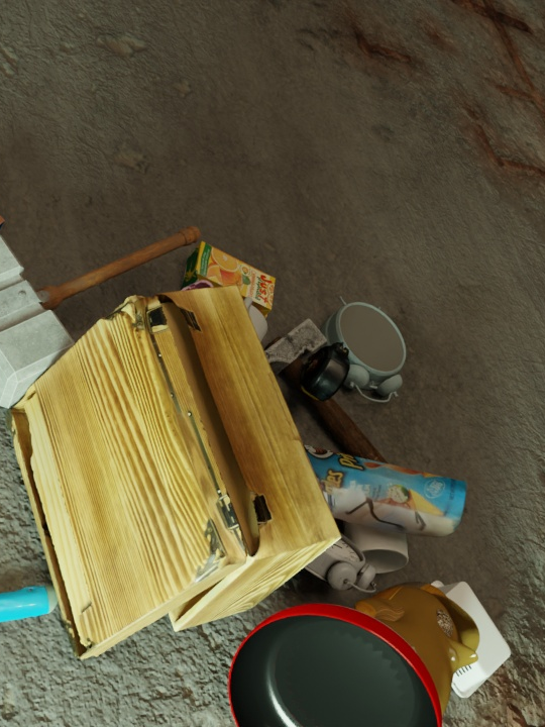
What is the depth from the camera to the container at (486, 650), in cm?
112.7
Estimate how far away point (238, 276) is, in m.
1.211
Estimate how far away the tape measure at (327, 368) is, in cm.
116.3
